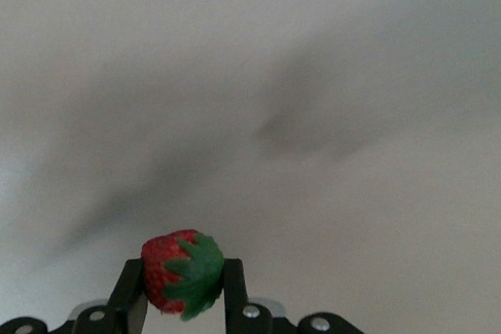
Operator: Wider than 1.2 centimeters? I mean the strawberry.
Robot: Yes
